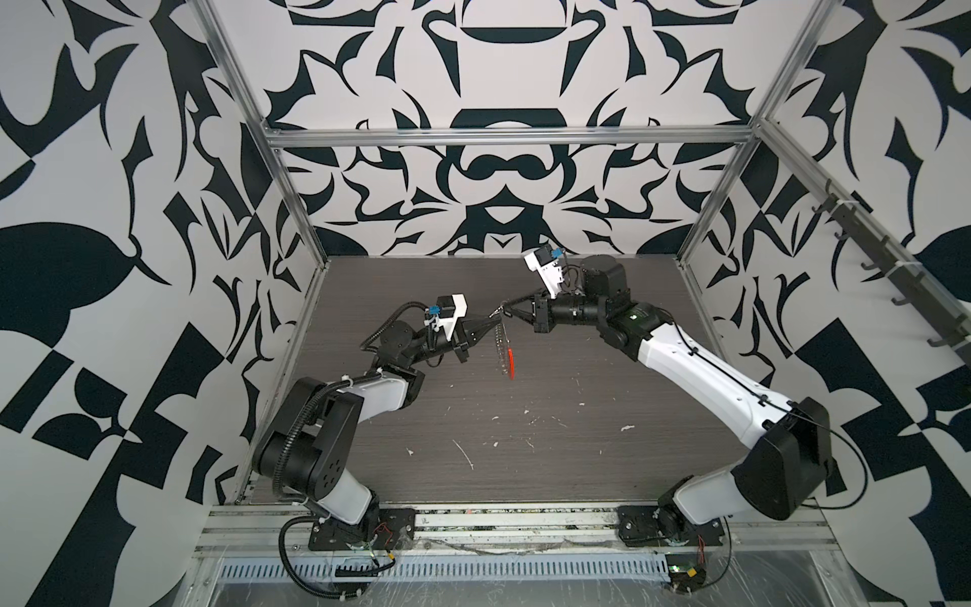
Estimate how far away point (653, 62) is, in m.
0.85
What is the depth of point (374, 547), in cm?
72.7
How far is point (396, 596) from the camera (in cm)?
68.6
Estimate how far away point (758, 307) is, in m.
0.95
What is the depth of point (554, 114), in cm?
94.1
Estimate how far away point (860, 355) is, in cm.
69.5
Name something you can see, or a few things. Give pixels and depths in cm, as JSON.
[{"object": "aluminium frame back crossbar", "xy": [738, 137], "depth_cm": 96.5}, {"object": "aluminium frame front rail", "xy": [463, 530], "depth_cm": 76.5}, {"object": "white slotted cable duct", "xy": [564, 570], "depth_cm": 71.4}, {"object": "small green-lit circuit board", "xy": [686, 570], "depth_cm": 71.9}]
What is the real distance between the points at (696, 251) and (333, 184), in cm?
113.0
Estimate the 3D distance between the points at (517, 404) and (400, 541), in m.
0.37
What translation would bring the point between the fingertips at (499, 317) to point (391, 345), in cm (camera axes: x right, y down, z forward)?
-18.7, 4.2, -9.9
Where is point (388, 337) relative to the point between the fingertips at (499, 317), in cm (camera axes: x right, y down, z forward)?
-19.4, 3.0, -9.4
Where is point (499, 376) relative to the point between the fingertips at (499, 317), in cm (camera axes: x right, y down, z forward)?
0.7, 16.2, 22.5
